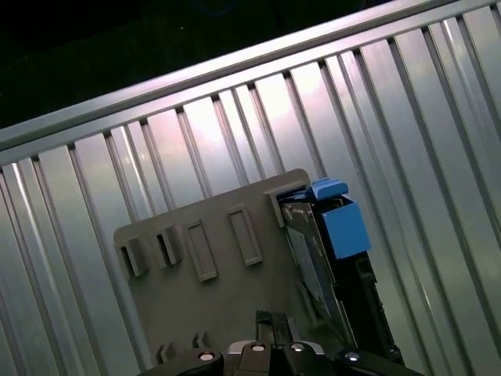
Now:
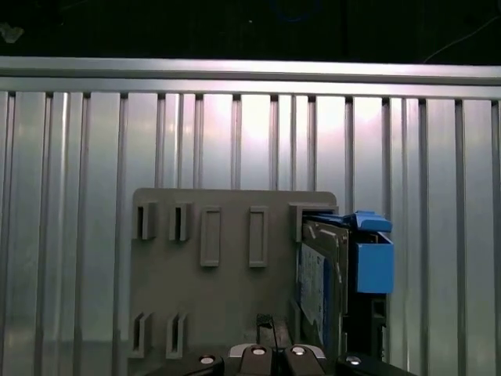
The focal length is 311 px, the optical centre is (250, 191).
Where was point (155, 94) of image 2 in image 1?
[100, 134]
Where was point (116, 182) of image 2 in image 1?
[93, 230]
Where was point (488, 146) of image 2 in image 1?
[433, 71]
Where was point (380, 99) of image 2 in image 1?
[315, 63]
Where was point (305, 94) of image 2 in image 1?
[243, 83]
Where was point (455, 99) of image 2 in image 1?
[387, 38]
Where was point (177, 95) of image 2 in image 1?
[122, 128]
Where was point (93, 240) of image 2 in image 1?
[91, 293]
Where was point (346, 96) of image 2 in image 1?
[283, 72]
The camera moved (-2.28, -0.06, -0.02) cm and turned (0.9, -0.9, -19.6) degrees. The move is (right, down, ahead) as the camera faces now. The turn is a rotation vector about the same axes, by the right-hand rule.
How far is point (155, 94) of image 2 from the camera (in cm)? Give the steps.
Same point in image 1: (100, 134)
Lens distortion: small
With the camera's turn undone = (100, 134) rotated by (-0.9, 0.9, 19.6) degrees = (133, 94)
Shift in x = 133 − 155 = -22 px
Pixels from centre = 133 − 250 = -117 px
Depth = (focal length × move right − pixels from centre × move ahead) ÷ shift = (311 × (-2.28) − (-117) × (-0.02)) ÷ (-22) = (-709.08 − 2.34) ÷ (-22) = -711.42 ÷ (-22) = 32.3 cm
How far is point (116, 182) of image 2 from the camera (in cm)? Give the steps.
Same point in image 1: (93, 230)
Lens distortion: small
With the camera's turn undone = (93, 230) rotated by (-0.9, 0.9, 19.6) degrees = (94, 181)
Shift in x = 94 − 116 = -22 px
Pixels from centre = 94 − 250 = -156 px
Depth = (focal length × move right − pixels from centre × move ahead) ÷ shift = (311 × (-2.28) − (-156) × (-0.02)) ÷ (-22) = (-709.08 − 3.12) ÷ (-22) = -712.2 ÷ (-22) = 32.4 cm
